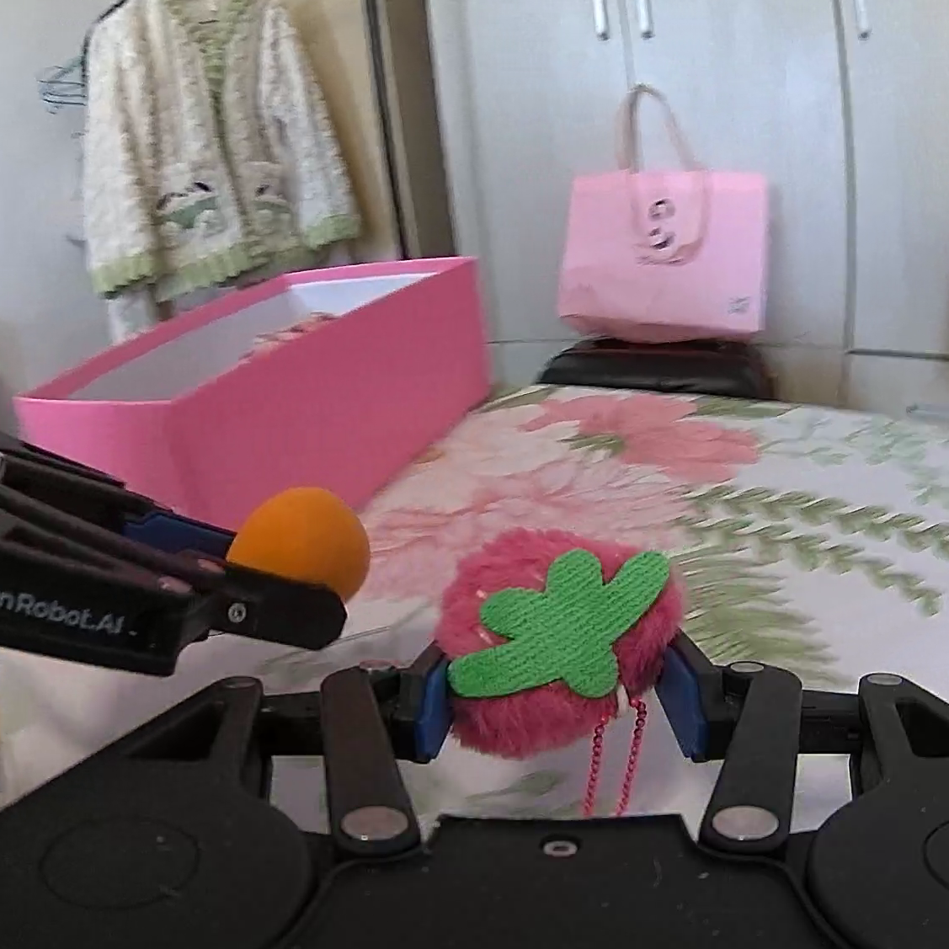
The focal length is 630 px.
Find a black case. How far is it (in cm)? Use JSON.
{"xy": [727, 369], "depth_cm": 87.8}
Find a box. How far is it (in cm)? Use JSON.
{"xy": [204, 415], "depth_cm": 23.6}
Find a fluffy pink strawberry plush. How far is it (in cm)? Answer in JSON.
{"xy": [541, 719], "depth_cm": 11.7}
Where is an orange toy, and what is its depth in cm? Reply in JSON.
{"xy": [302, 533], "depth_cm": 17.1}
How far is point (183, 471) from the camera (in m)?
0.23
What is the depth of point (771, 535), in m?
0.29
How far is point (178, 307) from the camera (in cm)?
104.8
